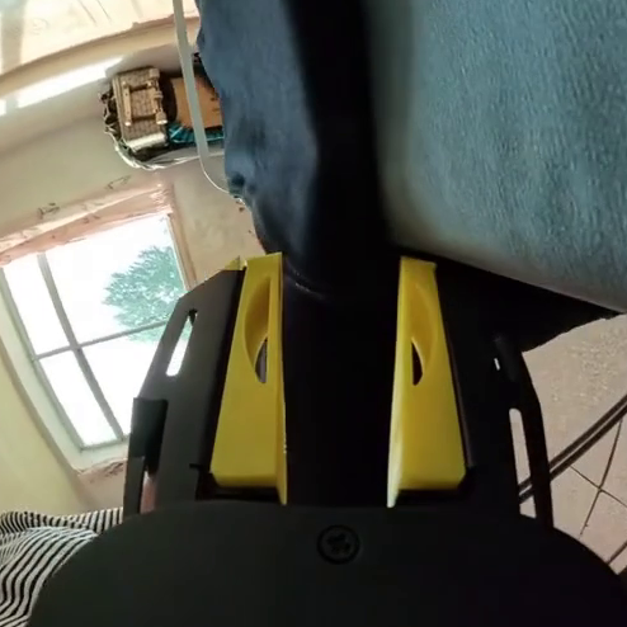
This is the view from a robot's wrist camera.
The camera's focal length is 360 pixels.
- Depth of pixel (94, 187) from the viewer?
1) 3.60 metres
2) 5.43 metres
3) 2.38 metres
- 1
- Depth of pixel (118, 297) from the viewer?
1) 4.47 metres
2) 2.72 metres
- 1
- Depth of pixel (112, 46) from the viewer?
1) 2.11 metres
2) 3.00 metres
- 1
